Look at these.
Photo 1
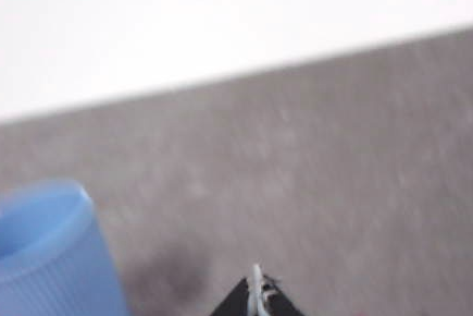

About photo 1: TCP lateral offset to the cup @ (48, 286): Left by 11.0 cm.
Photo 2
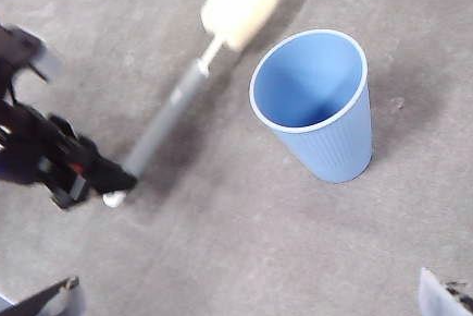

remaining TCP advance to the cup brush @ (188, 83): 38.7 cm.
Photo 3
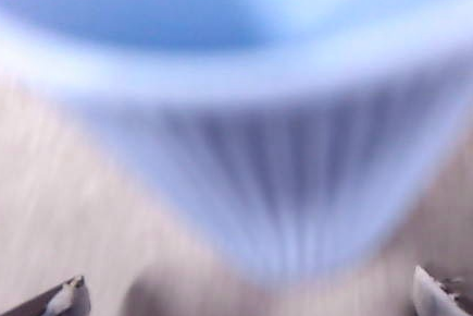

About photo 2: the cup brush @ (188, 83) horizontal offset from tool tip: Left by 6.8 cm.
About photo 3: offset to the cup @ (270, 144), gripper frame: Right by 0.2 cm / up by 5.8 cm / back by 6.0 cm.
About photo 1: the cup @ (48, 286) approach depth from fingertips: 11.2 cm.
